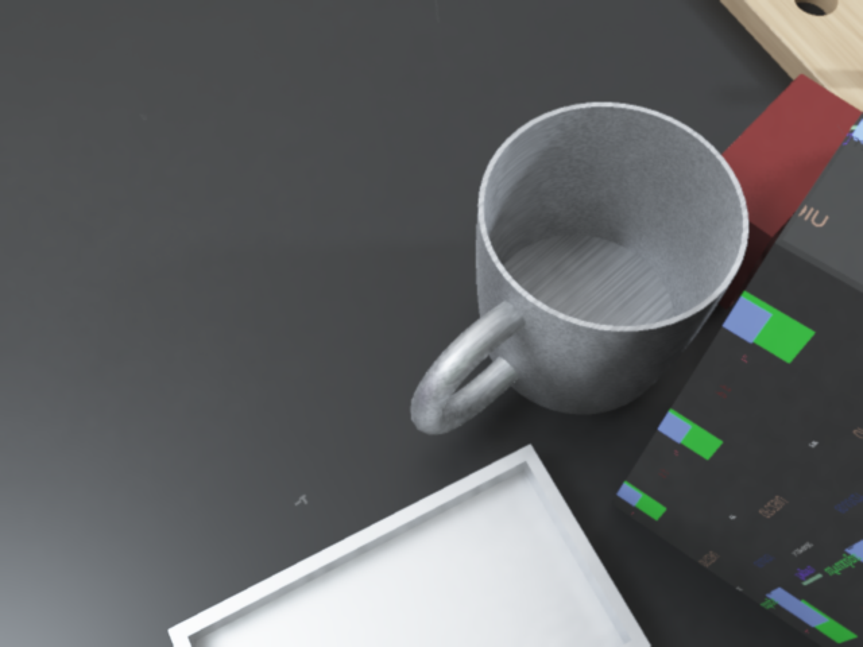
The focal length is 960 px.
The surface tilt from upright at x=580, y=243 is 90 deg.
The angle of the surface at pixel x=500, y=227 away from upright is 4 deg.
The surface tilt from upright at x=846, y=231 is 90 deg.
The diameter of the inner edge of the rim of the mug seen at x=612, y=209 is 3.0 inches.
